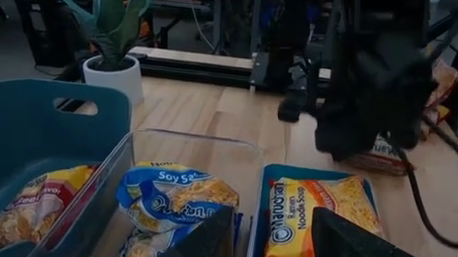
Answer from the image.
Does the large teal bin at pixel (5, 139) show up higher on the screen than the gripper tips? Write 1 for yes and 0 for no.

1

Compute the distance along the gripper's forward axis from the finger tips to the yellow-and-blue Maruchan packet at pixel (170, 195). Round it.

18 cm

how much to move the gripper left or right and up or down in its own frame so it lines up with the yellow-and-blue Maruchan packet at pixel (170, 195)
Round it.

left by 9 cm, down by 7 cm

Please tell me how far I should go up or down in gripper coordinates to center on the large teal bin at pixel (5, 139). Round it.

down by 5 cm

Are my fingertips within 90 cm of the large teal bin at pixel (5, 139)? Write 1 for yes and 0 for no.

1

